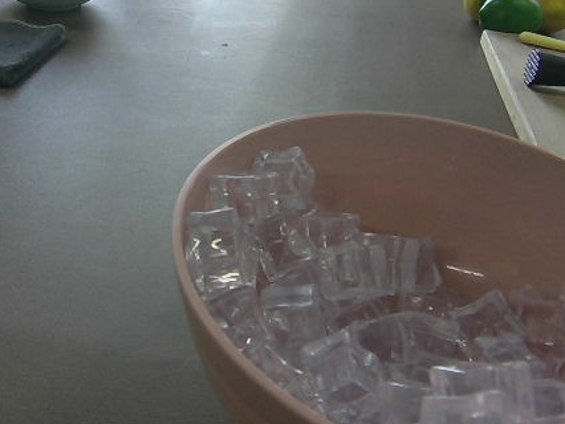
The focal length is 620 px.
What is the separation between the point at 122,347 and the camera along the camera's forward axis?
0.290 m

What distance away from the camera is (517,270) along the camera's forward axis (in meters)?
0.302

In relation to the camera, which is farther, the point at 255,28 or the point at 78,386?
the point at 255,28

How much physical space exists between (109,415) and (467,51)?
56.8 centimetres

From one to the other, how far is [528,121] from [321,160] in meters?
0.280

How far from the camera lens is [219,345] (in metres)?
0.176

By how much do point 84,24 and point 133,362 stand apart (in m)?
0.456

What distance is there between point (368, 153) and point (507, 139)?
2.53 inches

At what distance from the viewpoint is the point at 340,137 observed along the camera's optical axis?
0.305 metres

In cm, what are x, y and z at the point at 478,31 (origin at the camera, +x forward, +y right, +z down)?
(74.3, 23.1, -21.5)

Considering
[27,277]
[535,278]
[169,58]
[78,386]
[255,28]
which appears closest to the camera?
[78,386]

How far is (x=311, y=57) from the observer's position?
619 millimetres

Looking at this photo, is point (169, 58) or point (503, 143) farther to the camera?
point (169, 58)

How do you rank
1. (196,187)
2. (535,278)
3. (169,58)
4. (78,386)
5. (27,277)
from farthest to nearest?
(169,58) → (27,277) → (535,278) → (78,386) → (196,187)

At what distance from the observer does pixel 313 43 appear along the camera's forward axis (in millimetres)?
652

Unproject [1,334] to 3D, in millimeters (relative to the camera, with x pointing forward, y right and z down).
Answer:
(286, -133, 58)

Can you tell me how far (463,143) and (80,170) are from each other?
245 mm

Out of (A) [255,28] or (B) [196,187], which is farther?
(A) [255,28]

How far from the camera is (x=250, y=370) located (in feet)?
0.555

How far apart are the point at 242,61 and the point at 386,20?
238mm

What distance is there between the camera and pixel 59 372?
273mm

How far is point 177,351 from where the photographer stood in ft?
0.959

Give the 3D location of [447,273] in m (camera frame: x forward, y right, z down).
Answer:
(0.314, 0.081, 0.030)
